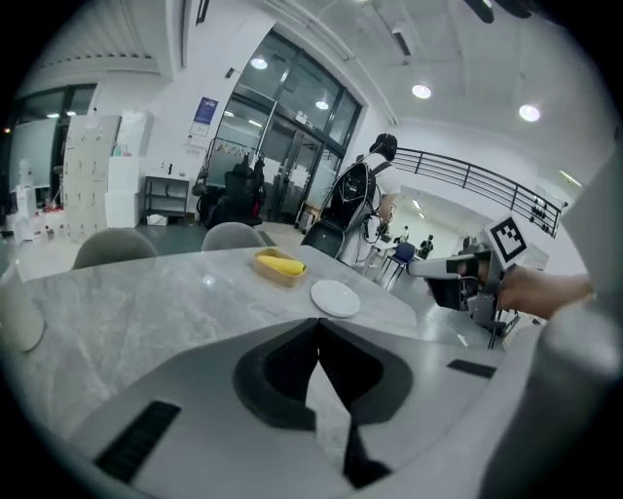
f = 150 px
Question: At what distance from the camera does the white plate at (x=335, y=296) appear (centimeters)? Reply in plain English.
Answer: The white plate at (x=335, y=296) appears at a camera distance of 46.2 centimeters.

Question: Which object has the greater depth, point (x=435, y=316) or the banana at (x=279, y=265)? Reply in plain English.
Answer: In terms of distance to the camera, between point (x=435, y=316) and the banana at (x=279, y=265) the larger belongs to point (x=435, y=316).

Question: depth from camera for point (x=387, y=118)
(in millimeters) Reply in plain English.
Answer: Point (x=387, y=118) is at a depth of 3884 millimeters.

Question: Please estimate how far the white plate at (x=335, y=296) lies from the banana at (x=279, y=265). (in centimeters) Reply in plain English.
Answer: The distance of the white plate at (x=335, y=296) from the banana at (x=279, y=265) is about 20.4 centimeters.

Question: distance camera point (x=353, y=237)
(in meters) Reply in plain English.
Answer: Looking through the camera, point (x=353, y=237) is about 1.142 meters away.

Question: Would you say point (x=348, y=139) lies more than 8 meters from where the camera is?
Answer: No.

